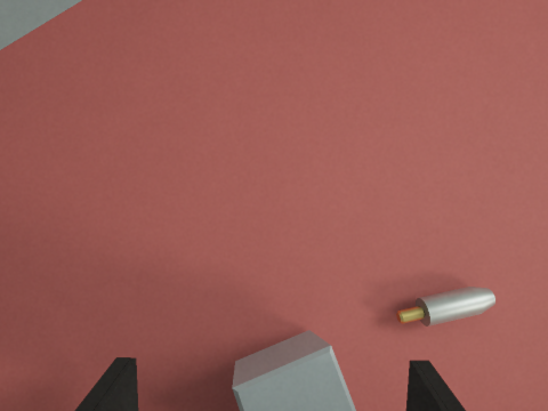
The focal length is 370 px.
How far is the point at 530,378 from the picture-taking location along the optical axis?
6.27 inches

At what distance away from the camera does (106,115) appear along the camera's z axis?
0.169 meters

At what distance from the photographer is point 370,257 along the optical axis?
0.165 meters

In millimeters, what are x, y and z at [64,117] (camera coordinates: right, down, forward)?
(-94, -40, 168)

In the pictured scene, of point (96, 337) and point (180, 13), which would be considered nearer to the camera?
point (96, 337)

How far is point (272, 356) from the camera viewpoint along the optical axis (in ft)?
0.434

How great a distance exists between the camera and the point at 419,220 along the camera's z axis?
17.0 cm

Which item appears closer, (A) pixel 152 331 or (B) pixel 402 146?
(A) pixel 152 331

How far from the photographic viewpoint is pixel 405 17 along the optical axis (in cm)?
19.3

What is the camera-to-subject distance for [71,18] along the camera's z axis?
178 millimetres

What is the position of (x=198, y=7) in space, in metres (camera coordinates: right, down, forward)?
(-0.038, -0.099, 0.184)

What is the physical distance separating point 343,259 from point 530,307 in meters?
0.089

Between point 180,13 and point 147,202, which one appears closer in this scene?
point 147,202

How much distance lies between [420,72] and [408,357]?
0.138 meters

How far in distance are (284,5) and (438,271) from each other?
0.496 feet

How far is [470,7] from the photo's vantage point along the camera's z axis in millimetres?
198
